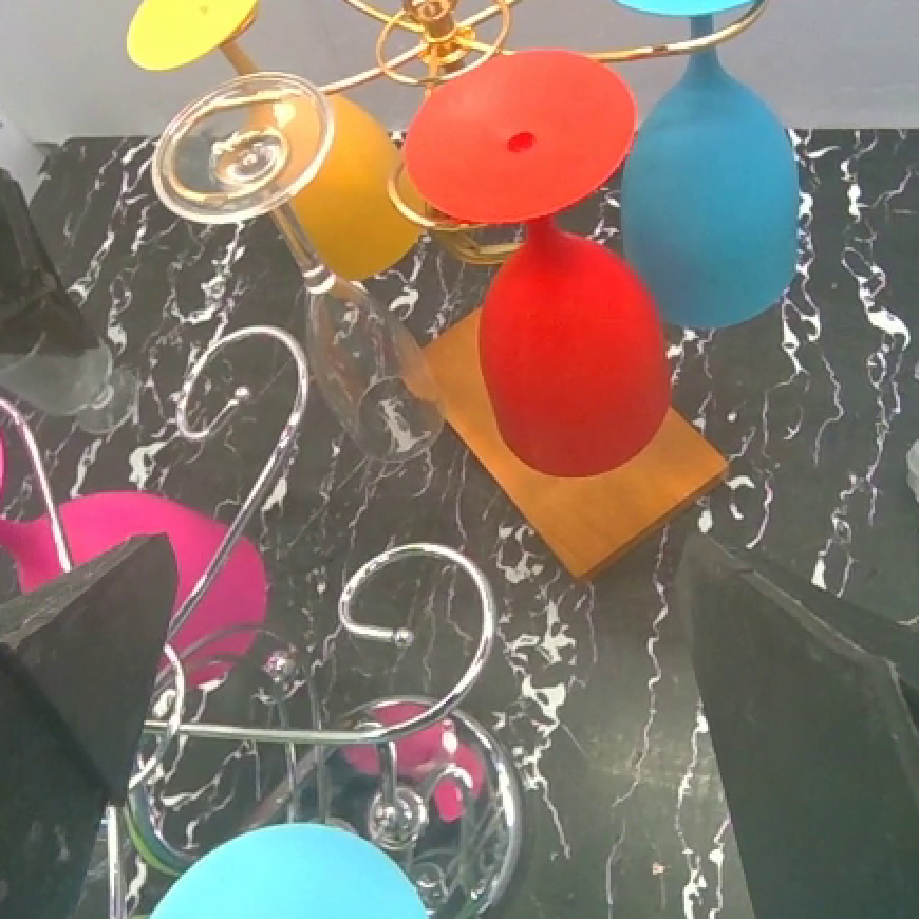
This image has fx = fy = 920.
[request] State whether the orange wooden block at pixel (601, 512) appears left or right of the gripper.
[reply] Right.
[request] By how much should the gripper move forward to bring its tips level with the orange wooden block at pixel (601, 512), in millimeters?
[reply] Approximately 251mm.
